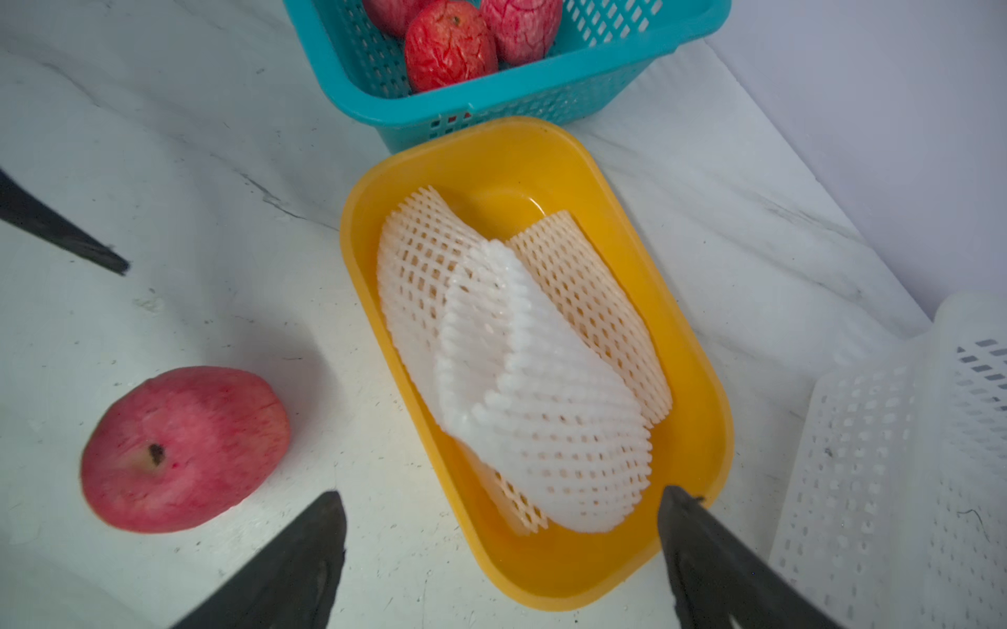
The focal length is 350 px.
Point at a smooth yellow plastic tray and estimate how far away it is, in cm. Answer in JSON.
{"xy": [512, 171], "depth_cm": 26.2}
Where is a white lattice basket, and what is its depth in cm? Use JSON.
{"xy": [897, 420], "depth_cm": 20.9}
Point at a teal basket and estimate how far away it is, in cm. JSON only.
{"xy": [610, 22], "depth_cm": 29.3}
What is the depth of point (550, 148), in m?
0.238
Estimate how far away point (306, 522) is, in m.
0.080
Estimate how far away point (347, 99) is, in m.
0.165
